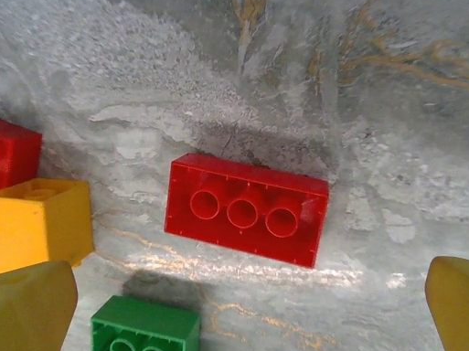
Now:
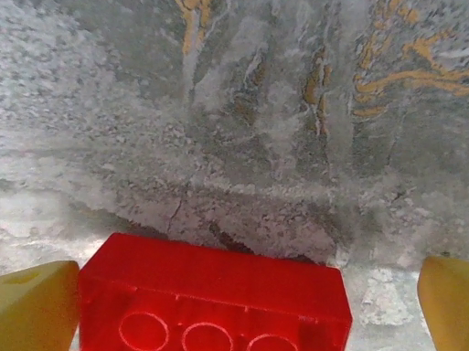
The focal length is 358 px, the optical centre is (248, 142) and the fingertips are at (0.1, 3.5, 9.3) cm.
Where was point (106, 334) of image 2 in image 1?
[182, 206]
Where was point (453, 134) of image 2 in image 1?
[400, 95]
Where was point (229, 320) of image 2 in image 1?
[256, 198]
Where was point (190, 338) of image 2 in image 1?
[232, 210]
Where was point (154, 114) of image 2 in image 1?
[219, 80]
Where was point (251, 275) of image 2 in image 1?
[272, 173]
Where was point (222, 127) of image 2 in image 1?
[259, 89]
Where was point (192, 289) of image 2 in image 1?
[236, 173]
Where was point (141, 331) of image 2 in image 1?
[203, 204]
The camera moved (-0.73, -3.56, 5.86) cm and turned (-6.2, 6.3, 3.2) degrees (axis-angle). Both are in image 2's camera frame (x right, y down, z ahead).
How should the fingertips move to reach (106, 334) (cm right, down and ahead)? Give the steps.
In image 1: (182, 206)
Lens distortion: small
Without the rotation = (182, 206) rotated by (6.2, -6.3, -3.2) degrees = (144, 172)
Disparity in y = 172 - 334 = -162 px
Pixels from centre = 172 - 142 = 30 px
Depth = (focal length · move down - pixels from centre · move ahead) / disparity = (358 · (-3.56) - 30 · 5.86) / (-162) = (-1274.48 - 175.8) / (-162) = -1450.28 / (-162) = 9.0 cm
Right of the camera = (x - centre x) · depth / focal length = (106 - 248) · 9.0 / 358 = -3.6 cm
Down from the camera = (y - centre y) · depth / focal length = (334 - 142) · 9.0 / 358 = 4.8 cm
Offset = (right, down, depth) - fingertips = (-3.6, 4.8, 9.0) - (0.1, 3.5, 9.3) = (-3.7, 1.3, -0.3) cm
Between the fingers? maybe
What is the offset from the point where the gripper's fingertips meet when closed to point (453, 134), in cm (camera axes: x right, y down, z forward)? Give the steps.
In image 1: (400, 95)
Lens distortion: small
Without the rotation = (400, 95) rotated by (6.2, -6.3, -3.2) degrees = (354, 50)
Disparity in x = 354 - 453 = -99 px
Pixels from centre = 354 - 248 = 106 px
Depth = (focal length · move right - pixels from centre · move ahead) / disparity = (358 · (-0.73) - 106 · 5.86) / (-99) = (-261.34 - 621.16) / (-99) = -882.5 / (-99) = 8.9 cm
Right of the camera = (x - centre x) · depth / focal length = (453 - 248) · 8.9 / 358 = 5.1 cm
Down from the camera = (y - centre y) · depth / focal length = (134 - 142) · 8.9 / 358 = -0.2 cm
Offset = (right, down, depth) - fingertips = (5.1, -0.2, 8.9) - (0.1, 3.5, 9.3) = (5.0, -3.7, -0.4) cm
Between the fingers? no
